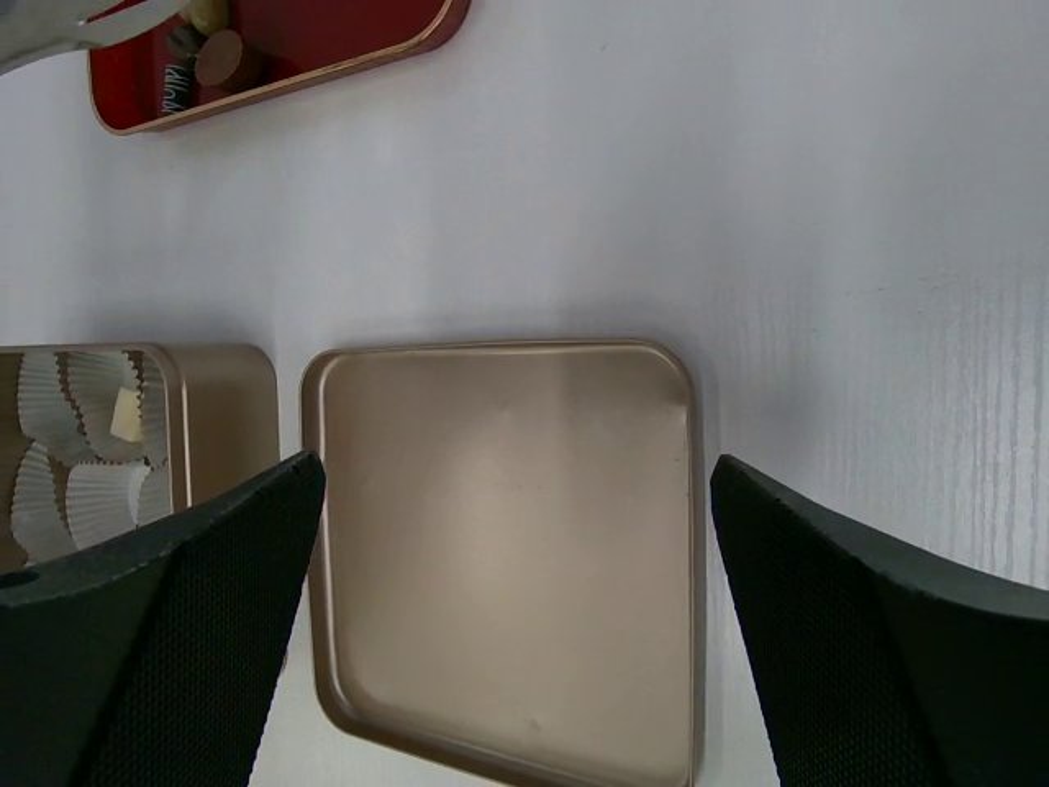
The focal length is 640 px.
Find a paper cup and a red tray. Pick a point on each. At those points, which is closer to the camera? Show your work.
Paper cup: pixel (49, 422), depth ≈ 37.4 cm
Red tray: pixel (330, 40), depth ≈ 29.6 cm
Compare the depths: 29.6 < 37.4
Closer: red tray
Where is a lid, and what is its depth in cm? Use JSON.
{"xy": [504, 586], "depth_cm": 27.5}
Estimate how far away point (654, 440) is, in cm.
24.2
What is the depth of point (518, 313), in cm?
26.5
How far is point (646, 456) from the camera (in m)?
0.244
